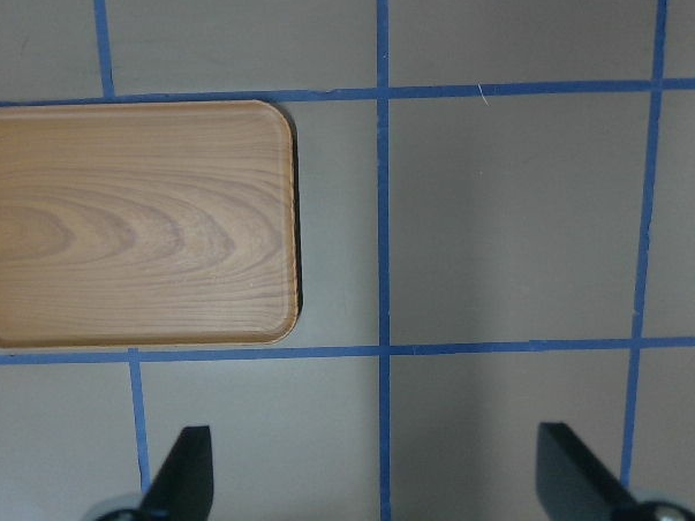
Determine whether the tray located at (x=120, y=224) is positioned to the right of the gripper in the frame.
No.

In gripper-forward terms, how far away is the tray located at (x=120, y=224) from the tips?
337mm.

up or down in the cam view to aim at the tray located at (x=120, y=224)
Up.

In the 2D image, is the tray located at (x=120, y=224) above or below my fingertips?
Above.

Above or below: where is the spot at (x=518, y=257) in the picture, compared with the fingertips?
Above.

